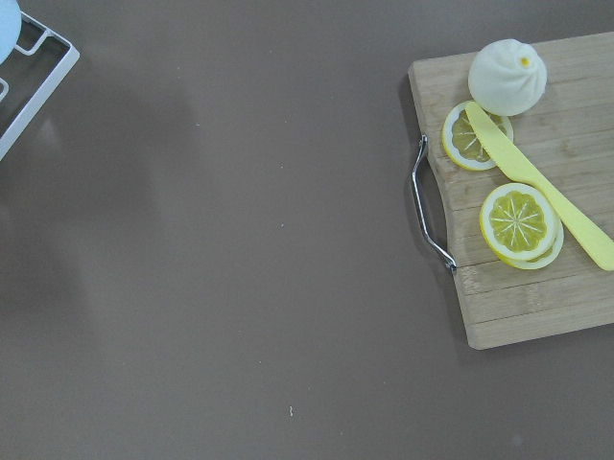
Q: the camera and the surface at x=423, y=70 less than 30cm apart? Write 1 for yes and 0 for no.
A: 0
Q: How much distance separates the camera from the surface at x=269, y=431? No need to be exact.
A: About 34cm from the camera.
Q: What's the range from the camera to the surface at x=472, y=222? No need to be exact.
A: It's roughly 36cm from the lens.
